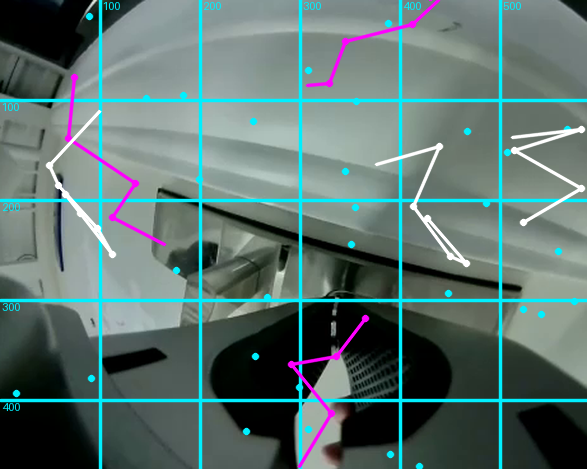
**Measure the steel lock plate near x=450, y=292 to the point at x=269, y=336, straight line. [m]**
0.110 m

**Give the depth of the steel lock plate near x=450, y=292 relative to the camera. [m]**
0.098 m

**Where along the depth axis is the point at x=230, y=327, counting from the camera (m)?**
0.077 m

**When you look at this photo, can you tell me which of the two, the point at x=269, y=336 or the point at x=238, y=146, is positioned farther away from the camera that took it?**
The point at x=238, y=146

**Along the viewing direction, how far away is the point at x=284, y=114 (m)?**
0.090 m

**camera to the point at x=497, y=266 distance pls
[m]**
0.075 m

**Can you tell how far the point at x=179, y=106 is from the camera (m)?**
0.118 m

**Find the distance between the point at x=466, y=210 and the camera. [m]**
0.070 m

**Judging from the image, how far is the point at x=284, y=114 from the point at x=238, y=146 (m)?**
0.035 m

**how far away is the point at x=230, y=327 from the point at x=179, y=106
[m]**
0.147 m

